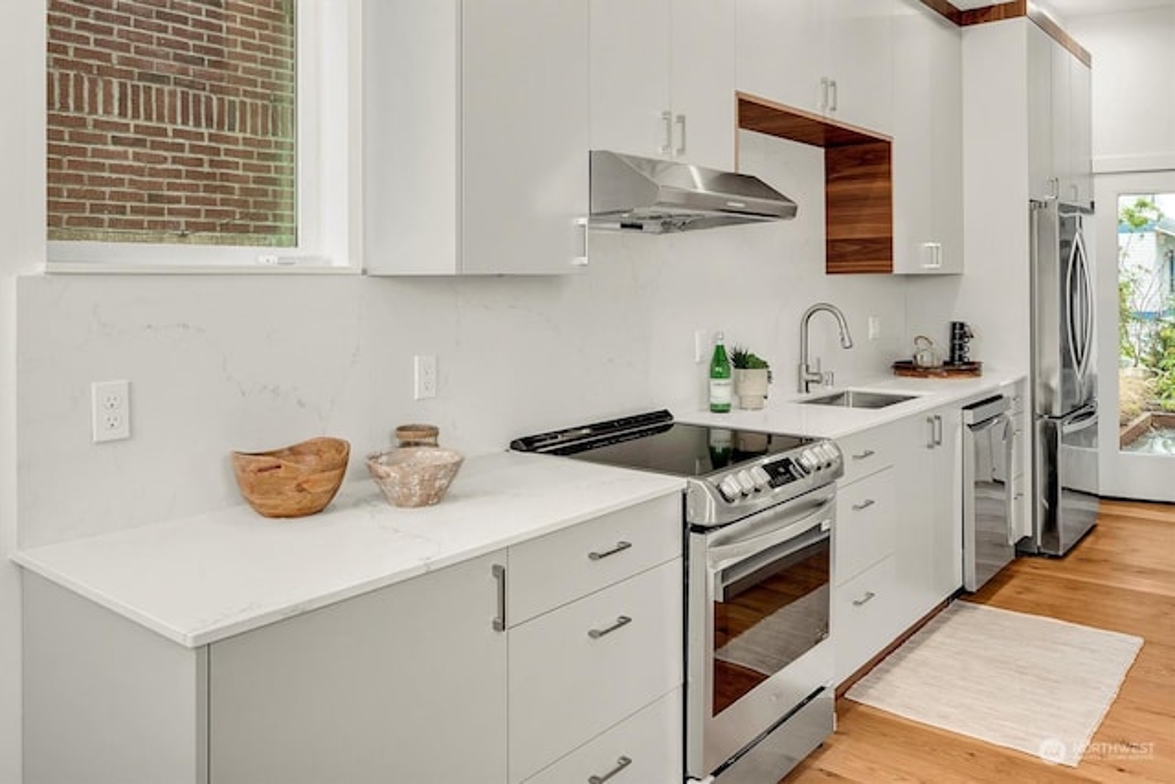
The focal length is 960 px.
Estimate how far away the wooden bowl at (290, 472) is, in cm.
192.4
